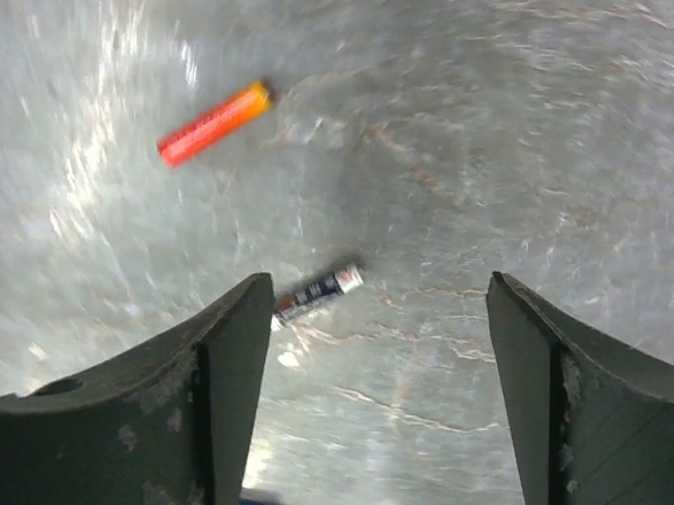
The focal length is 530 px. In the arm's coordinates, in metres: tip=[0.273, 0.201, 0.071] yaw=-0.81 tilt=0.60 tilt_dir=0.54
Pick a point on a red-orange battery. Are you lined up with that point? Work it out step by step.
Red-orange battery: at (252, 101)
Going straight down, the gripper lands at: (355, 222)
Offset right in the picture ~ -0.036 m
Offset up in the picture ~ 0.049 m
Picture right, in the arm's axes = (cos(yaw), sin(yaw)) = (cos(-0.81), sin(-0.81)) = (0.689, -0.724)
Picture up, in the arm's axes = (-sin(yaw), cos(yaw)) = (0.724, 0.689)
Move = offset right * picture right + offset up * picture up = -0.036 * (0.689, -0.724) + 0.049 * (0.724, 0.689) = (0.011, 0.060) m
Goal = tip + move = (0.273, 0.201) + (0.011, 0.060) = (0.284, 0.261) m
Length of the move = sqrt(0.011**2 + 0.060**2) = 0.061 m
Lined up (within 0.02 m)? 0.061 >= 0.02, so no
